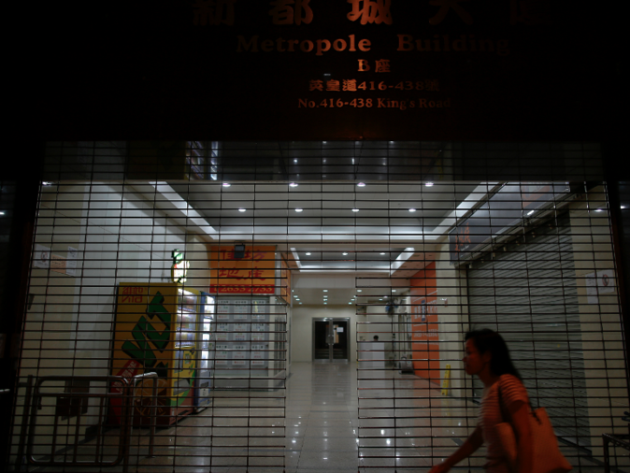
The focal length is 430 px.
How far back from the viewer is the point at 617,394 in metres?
3.92

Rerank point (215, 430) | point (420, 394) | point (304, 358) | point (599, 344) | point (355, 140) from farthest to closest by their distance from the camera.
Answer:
point (304, 358) → point (420, 394) → point (215, 430) → point (599, 344) → point (355, 140)

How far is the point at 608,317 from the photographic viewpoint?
4.06m

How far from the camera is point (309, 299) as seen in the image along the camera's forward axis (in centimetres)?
1880

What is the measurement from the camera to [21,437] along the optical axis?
337cm

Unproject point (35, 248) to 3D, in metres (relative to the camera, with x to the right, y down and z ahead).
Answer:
(-2.54, 0.11, 3.93)

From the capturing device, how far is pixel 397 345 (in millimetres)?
15798

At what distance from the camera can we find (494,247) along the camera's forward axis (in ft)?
22.2

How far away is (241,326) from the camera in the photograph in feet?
33.7

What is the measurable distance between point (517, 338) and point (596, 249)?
107 inches

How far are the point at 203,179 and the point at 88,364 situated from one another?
3022 mm

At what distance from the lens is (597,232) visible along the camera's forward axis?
418 centimetres

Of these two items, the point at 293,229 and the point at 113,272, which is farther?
the point at 293,229

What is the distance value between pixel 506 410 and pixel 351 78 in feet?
8.58

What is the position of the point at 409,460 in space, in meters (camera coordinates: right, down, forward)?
(0.89, 2.10, 4.08)

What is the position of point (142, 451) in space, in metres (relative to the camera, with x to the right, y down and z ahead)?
(-1.82, 2.27, 4.57)

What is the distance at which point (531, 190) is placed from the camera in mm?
5216

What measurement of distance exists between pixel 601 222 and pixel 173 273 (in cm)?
576

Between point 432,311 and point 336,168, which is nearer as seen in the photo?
point 336,168

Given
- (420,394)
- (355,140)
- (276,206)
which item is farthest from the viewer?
(420,394)

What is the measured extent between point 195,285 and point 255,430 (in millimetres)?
4120

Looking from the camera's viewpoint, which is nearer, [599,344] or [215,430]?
[599,344]

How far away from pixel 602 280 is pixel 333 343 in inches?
721
